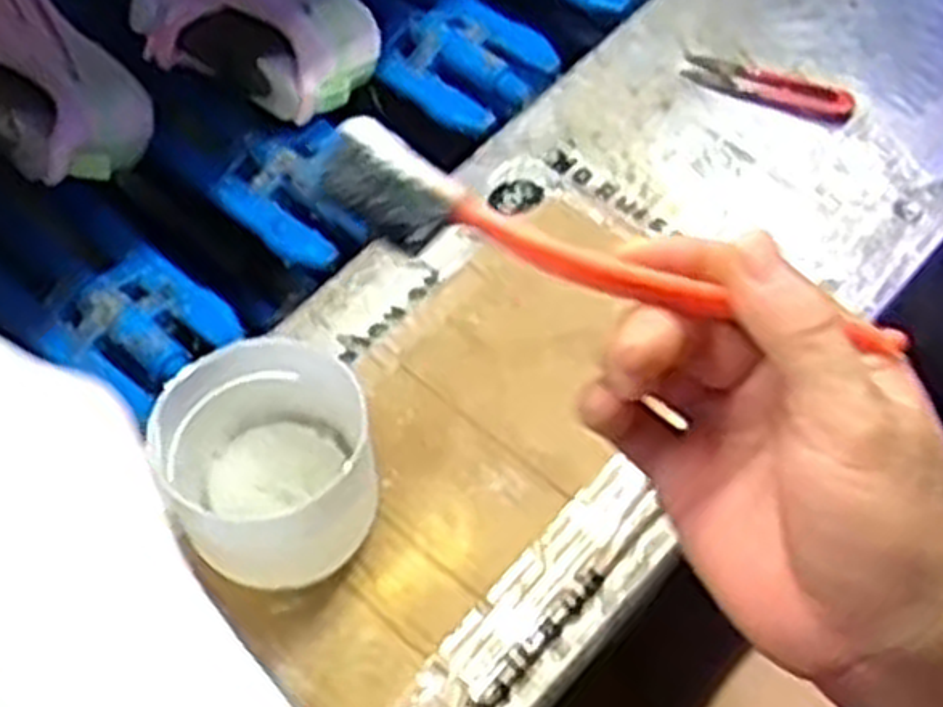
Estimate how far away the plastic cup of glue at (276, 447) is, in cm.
54.1
